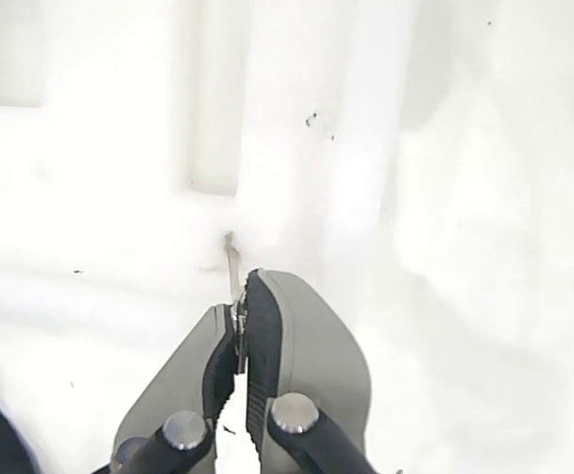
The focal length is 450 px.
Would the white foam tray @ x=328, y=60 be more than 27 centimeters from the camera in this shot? No.
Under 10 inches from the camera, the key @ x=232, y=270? Yes.
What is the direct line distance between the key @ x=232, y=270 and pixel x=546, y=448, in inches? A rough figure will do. I'd say 6 inches.
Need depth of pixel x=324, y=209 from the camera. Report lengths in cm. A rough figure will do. Somewhere near 15 centimeters.
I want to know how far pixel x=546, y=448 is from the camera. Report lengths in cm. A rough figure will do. I'd say 19 centimeters.
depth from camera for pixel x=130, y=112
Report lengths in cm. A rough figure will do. 16 centimeters or so.
